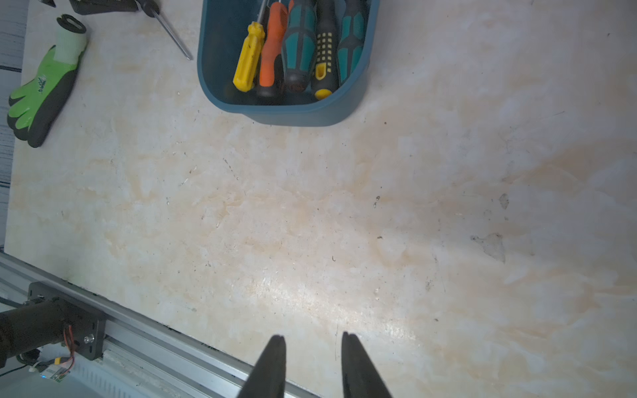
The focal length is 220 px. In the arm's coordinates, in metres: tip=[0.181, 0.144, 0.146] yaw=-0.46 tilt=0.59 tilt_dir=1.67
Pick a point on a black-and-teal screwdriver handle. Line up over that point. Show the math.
Black-and-teal screwdriver handle: at (352, 28)
Spot straight below the gripper: (361, 269)
Offset right in the image ≈ -0.003 m
Offset up in the image ≈ 0.207 m
Image right, in the arm's axes = (cos(yaw), sin(yaw)) = (cos(-0.46), sin(-0.46)) = (0.896, -0.444)
Image up, in the arm's axes = (-sin(yaw), cos(yaw)) = (0.444, 0.896)
Move = offset right × image right + offset up × image up = -0.003 × (0.896, -0.444) + 0.207 × (0.444, 0.896) = (0.089, 0.187) m
Goal = tip + move = (0.181, 0.144) + (0.089, 0.187) = (0.270, 0.331) m
Distance to move = √(0.089² + 0.187²) = 0.207 m
Lined up to begin with (within 0.02 m)? 0.207 ≥ 0.02, so no
